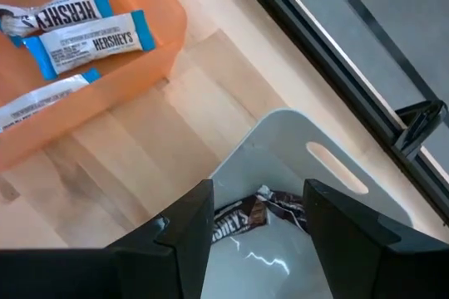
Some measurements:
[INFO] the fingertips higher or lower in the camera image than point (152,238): Higher
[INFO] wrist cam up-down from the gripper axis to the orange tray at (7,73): Up 3.6 cm
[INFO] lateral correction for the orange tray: Left 19.4 cm
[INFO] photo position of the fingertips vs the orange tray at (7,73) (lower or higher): Lower
